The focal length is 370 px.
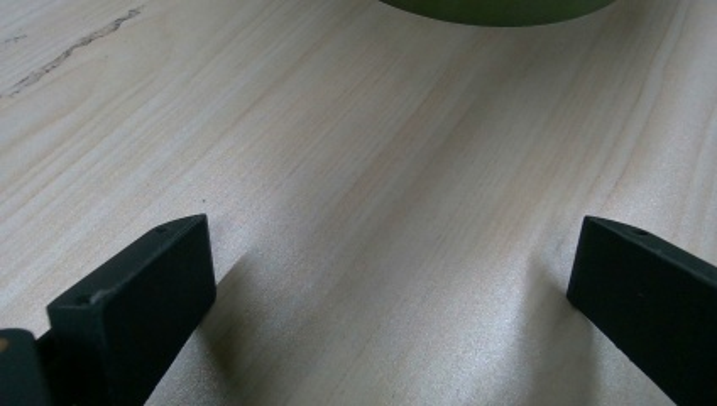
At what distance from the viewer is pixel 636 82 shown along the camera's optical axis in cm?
13.3

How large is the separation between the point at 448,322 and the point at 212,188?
0.08 meters

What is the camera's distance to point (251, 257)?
0.10m

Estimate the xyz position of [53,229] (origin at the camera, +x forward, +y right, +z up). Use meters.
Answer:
(0.107, -0.089, -0.008)

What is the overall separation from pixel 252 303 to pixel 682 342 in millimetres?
90

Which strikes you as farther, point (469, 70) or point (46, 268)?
point (469, 70)

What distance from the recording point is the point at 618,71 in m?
0.14

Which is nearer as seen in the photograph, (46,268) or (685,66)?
(46,268)

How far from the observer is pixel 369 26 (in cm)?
14.5

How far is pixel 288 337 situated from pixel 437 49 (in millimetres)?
114

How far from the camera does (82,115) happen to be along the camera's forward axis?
12.5 centimetres

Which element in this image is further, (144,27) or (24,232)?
(144,27)

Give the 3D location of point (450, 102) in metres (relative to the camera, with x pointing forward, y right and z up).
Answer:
(0.128, 0.032, 0.035)

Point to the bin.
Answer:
[498,7]

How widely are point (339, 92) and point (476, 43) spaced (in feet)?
0.19

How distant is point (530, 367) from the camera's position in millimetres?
91

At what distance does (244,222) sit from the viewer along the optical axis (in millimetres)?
108

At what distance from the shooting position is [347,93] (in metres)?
0.13
